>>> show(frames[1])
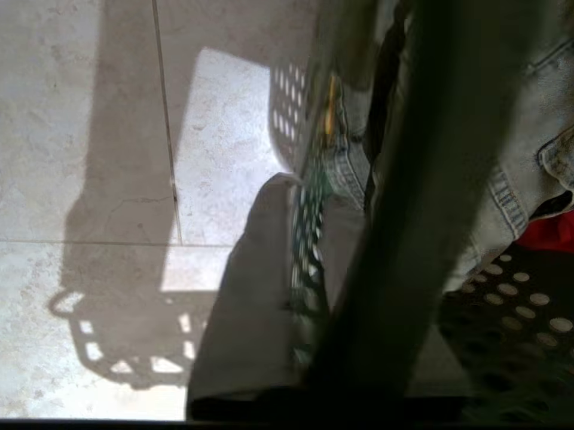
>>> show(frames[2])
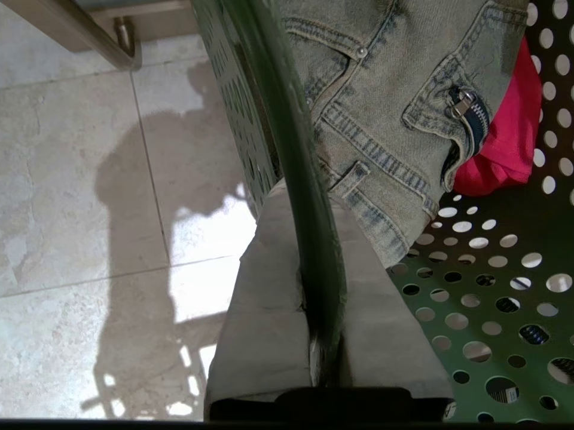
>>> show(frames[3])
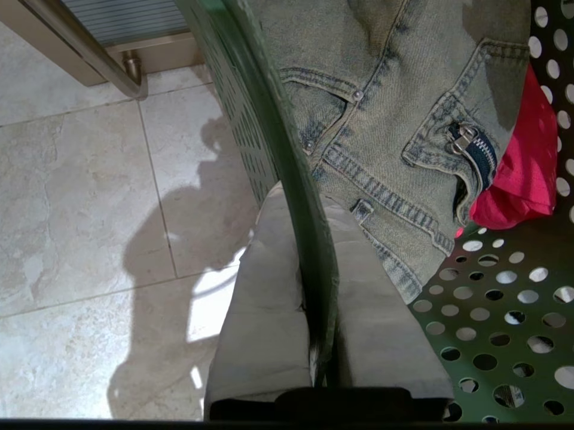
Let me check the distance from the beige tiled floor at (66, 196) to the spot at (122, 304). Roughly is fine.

23 cm

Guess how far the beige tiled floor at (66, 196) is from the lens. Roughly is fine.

73 cm

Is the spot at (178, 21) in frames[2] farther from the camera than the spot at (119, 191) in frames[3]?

no

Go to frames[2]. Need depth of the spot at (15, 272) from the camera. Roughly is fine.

68 cm

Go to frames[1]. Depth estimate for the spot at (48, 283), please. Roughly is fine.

52 cm

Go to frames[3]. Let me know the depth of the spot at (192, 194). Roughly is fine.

73 cm

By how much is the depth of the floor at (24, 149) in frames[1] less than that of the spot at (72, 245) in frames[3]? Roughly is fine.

28 cm

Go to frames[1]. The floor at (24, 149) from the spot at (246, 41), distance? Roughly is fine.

29 cm

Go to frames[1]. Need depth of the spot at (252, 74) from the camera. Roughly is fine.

41 cm

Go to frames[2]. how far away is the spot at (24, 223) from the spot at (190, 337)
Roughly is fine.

37 cm

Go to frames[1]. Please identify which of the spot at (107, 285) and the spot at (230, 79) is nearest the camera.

the spot at (230, 79)

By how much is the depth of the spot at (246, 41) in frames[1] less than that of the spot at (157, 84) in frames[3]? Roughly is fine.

34 cm

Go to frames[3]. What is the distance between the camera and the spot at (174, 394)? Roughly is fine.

71 cm

